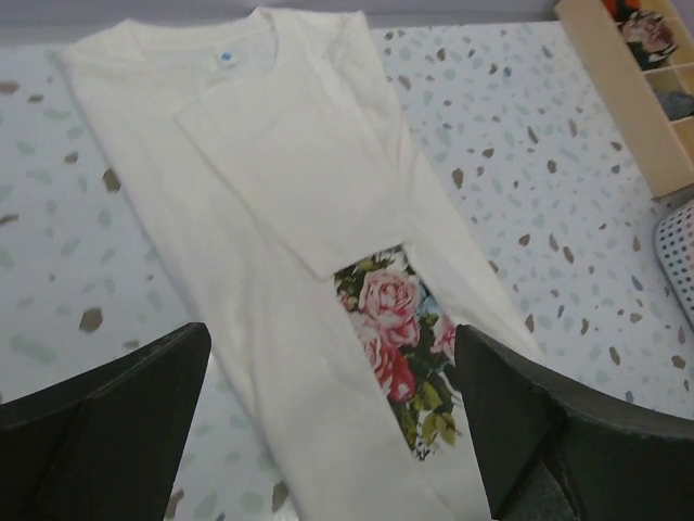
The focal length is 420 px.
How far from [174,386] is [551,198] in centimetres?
48.3

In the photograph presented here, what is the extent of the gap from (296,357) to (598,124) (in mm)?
508

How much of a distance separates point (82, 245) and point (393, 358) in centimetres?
26.4

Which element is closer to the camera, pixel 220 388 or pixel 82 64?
pixel 220 388

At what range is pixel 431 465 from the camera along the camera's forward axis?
353 mm

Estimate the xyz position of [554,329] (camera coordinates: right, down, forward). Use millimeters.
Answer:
(210, 68, 440)

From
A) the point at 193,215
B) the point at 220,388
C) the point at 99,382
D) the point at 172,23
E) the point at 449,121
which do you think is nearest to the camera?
the point at 99,382

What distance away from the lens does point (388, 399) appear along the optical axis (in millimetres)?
358

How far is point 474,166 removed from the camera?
18.46 inches

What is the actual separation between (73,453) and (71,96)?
1.217 ft

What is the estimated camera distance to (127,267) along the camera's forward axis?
0.323m

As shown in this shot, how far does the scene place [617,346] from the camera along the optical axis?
0.462 metres

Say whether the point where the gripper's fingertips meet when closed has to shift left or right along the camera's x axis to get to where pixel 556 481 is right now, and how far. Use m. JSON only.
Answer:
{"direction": "right", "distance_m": 0.045}

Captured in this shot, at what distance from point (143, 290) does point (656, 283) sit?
22.20 inches

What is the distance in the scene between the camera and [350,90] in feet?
1.449

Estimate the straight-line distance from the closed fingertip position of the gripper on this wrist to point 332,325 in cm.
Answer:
21.4

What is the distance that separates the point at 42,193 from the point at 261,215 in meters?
0.165

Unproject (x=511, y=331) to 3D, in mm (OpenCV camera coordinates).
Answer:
(153, 66, 410)

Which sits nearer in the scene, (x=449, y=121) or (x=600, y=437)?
(x=600, y=437)

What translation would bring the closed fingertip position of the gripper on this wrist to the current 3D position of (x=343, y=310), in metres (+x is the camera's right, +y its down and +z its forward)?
(-0.001, 0.016, 0.219)

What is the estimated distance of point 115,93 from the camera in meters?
0.360

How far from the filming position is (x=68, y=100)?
1.132 feet

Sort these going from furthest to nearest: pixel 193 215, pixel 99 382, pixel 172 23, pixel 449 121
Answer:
pixel 449 121
pixel 172 23
pixel 193 215
pixel 99 382

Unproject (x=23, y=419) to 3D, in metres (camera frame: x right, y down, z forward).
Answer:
(-0.054, 0.025, 0.068)

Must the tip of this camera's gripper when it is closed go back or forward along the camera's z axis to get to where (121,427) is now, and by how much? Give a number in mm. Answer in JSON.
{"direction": "back", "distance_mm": 58}

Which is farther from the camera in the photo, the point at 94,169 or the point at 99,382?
the point at 94,169

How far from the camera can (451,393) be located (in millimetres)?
378
